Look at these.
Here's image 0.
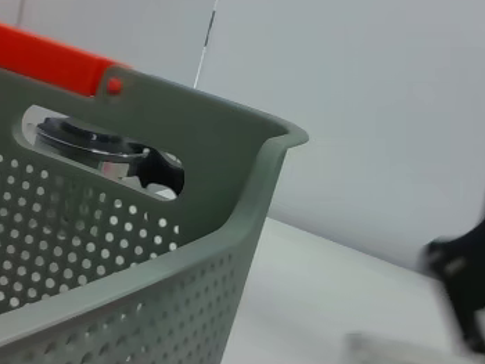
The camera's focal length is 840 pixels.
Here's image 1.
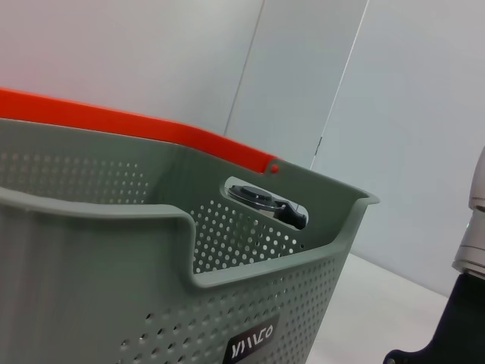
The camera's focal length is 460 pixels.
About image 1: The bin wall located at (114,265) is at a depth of 0.177 m.
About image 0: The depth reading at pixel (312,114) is 0.975 m.
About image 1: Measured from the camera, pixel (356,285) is 0.782 m away.
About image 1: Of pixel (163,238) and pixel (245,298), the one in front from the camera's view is pixel (163,238).
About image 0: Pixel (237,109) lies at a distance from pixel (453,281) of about 0.137 m.
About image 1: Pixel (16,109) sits 0.384 m from the camera.
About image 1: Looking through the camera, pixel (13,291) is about 0.158 m away.
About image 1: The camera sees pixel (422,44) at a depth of 0.903 m.
